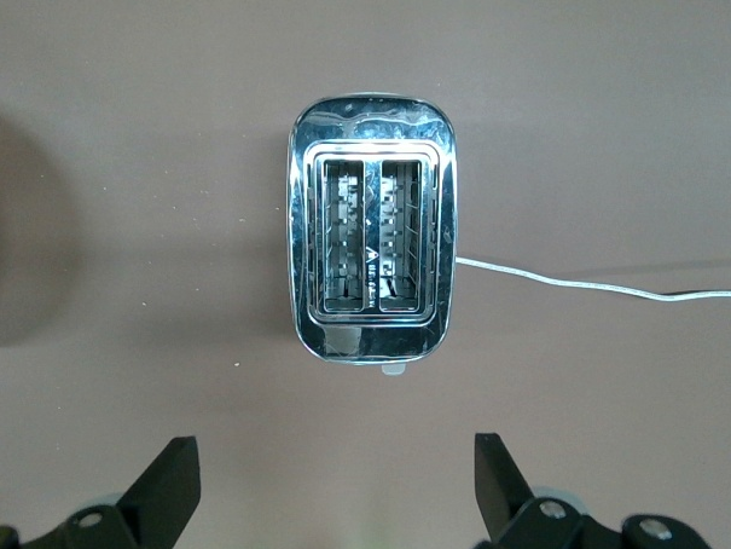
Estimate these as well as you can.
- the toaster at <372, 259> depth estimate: 0.433 m
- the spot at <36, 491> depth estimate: 0.666 m
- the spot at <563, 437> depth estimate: 0.667 m
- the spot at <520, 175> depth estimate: 0.592 m
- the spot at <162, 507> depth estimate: 0.124 m
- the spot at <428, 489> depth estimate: 0.679 m
